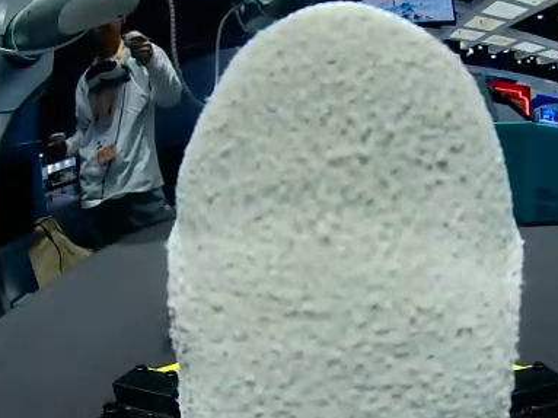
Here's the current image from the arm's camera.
Tell me how far into the scene the surface at (107, 377) sits, measured from the camera.
a) 23.4 cm b) 14.7 cm c) 37.2 cm d) 9.2 cm
Answer: b)
Which sits in front relative to the camera, the surface at (93, 308) or the surface at (535, 328)?
a) the surface at (93, 308) b) the surface at (535, 328)
Answer: b)
Give me the depth of the surface at (517, 191).
a) 22.5 cm b) 32.8 cm
Answer: b)
